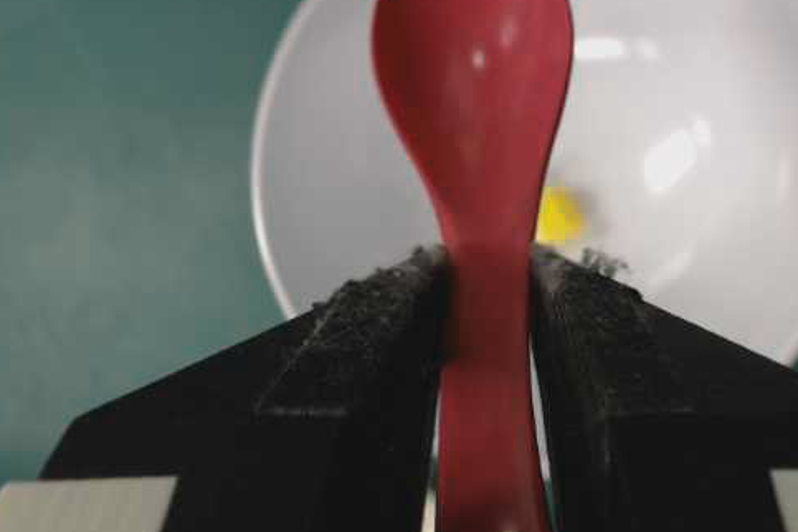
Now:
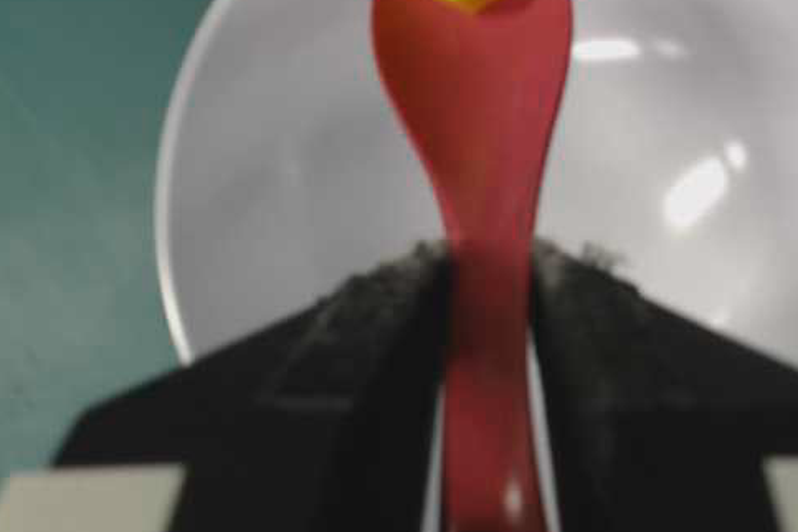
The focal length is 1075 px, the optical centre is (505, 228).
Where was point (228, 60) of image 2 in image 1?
[305, 63]
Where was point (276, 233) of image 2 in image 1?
[340, 195]
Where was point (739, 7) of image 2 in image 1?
[701, 20]
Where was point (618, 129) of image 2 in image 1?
[608, 110]
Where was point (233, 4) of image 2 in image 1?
[310, 21]
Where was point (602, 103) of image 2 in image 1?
[595, 89]
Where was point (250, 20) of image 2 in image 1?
[321, 32]
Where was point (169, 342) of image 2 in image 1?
[245, 279]
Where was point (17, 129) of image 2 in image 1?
[113, 105]
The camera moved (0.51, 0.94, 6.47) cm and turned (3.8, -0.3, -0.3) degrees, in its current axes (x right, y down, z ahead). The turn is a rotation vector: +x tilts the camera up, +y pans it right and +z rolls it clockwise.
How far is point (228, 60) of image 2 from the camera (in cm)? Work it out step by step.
In image 1: (305, 63)
Lens distortion: small
With the camera's turn undone = (305, 63) rotated by (-3.8, 0.3, 0.3) degrees = (313, 134)
Disparity in x = 313 − 228 = 85 px
Pixels from centre = 313 − 505 = -192 px
Depth = (focal length × move right − pixels from centre × move ahead) / disparity = (1075 × 0.51 − (-192) × 6.47) / 85 = (548.25 − (-1242.24)) / 85 = 1790.49 / 85 = 21.1 cm
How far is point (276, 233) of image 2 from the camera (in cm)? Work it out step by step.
In image 1: (340, 195)
Lens distortion: small
With the camera's turn undone = (340, 195) rotated by (-3.8, 0.3, 0.3) degrees = (346, 265)
Disparity in x = 346 − 276 = 70 px
Pixels from centre = 346 − 505 = -159 px
Depth = (focal length × move right − pixels from centre × move ahead) / disparity = (1075 × 0.51 − (-159) × 6.47) / 70 = (548.25 − (-1028.73)) / 70 = 1576.98 / 70 = 22.5 cm
